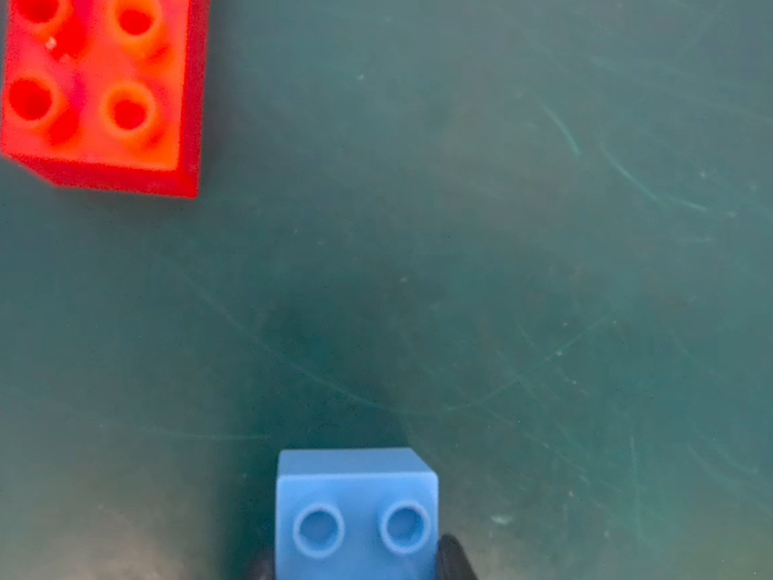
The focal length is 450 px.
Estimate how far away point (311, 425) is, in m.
0.107
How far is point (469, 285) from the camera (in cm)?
11.2
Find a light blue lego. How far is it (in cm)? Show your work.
Location: (356, 502)
Edge pixels: (275, 557), (434, 557)
Size in pixels = 434 - 275 = 159 px
Actual size ≈ 3.0 cm
Depth = focal length · actual size / size in pixels = 450 · 3.0 / 159 = 8.5 cm
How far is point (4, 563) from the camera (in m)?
0.098
